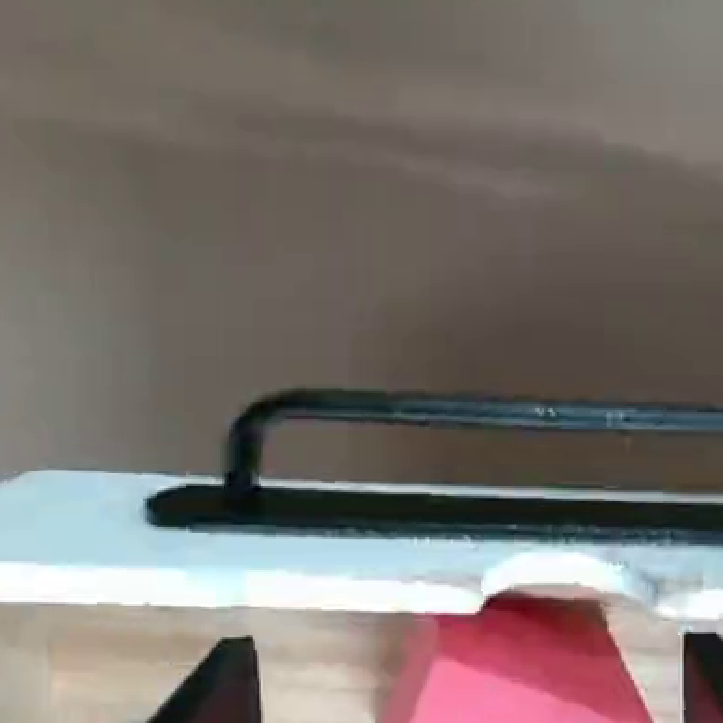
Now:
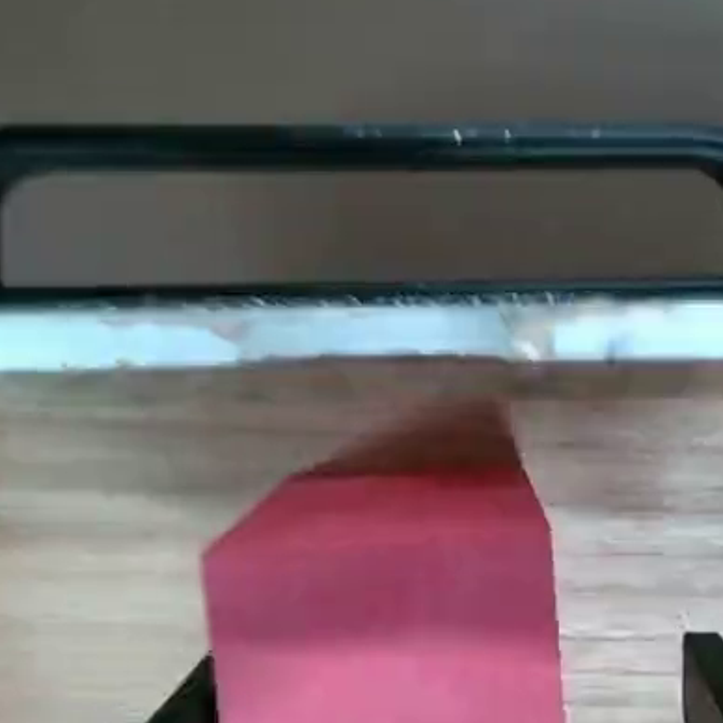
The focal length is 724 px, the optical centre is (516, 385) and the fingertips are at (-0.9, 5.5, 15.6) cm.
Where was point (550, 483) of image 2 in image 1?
[629, 635]
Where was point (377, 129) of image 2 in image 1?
[552, 410]
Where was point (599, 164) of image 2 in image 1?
[712, 434]
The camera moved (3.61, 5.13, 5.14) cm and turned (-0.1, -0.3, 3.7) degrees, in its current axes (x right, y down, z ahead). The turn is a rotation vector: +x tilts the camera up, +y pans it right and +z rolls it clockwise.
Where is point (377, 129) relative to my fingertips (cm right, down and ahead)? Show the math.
Match in image 1: (552, 410)
Lens distortion: small
Corrected for the turn = (552, 410) rotated by (0.1, 0.3, -3.7) degrees = (557, 406)
Shift in y = 406 - 129 = 277 px
Pixels from centre = 406 - 385 = 21 px
Depth = (focal length × move down - pixels from centre × move ahead) / shift = (724 × 5.13 - 21 × 5.14) / 277 = (3714.12 - 107.94) / 277 = 3606.18 / 277 = 13.0 cm
Right of the camera = (x - centre x) × depth / focal length = (377 - 516) × 13.0 / 724 = -2.5 cm
Down from the camera = (y - centre y) × depth / focal length = (129 - 385) × 13.0 / 724 = -4.6 cm
Offset = (right, down, depth) - fingertips = (-2.5, -4.6, 13.0) - (-0.9, 5.5, 15.6) = (-1.6, -10.1, -2.6) cm
Between the fingers? no
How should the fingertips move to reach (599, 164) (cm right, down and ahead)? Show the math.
Match in image 1: (712, 434)
Lens distortion: small
Corrected for the turn = (712, 434) rotated by (0.1, 0.3, -3.7) degrees = (719, 420)
Shift in y = 420 - 164 = 256 px
Pixels from centre = 420 - 385 = 35 px
Depth = (focal length × move down - pixels from centre × move ahead) / shift = (724 × 5.13 - 35 × 5.14) / 256 = (3714.12 - 179.9) / 256 = 3534.22 / 256 = 13.8 cm
Right of the camera = (x - centre x) × depth / focal length = (599 - 516) × 13.8 / 724 = 1.6 cm
Down from the camera = (y - centre y) × depth / focal length = (164 - 385) × 13.8 / 724 = -4.2 cm
Offset = (right, down, depth) - fingertips = (1.6, -4.2, 13.8) - (-0.9, 5.5, 15.6) = (2.5, -9.7, -1.8) cm
Between the fingers? no
